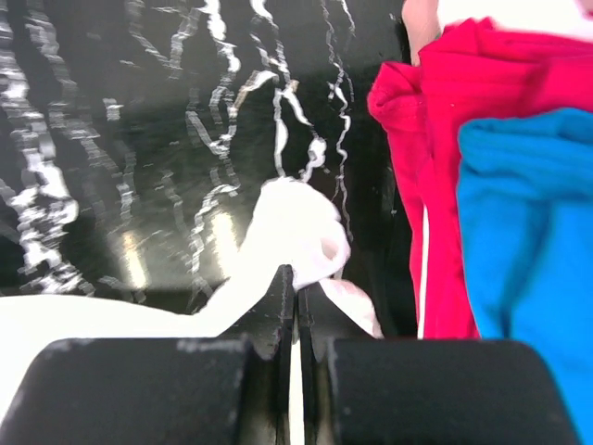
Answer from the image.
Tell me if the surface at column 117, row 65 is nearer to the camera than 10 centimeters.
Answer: No
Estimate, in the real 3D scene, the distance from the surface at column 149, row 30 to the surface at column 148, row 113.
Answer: 5.8 centimeters
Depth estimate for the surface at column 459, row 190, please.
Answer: 16.6 centimeters
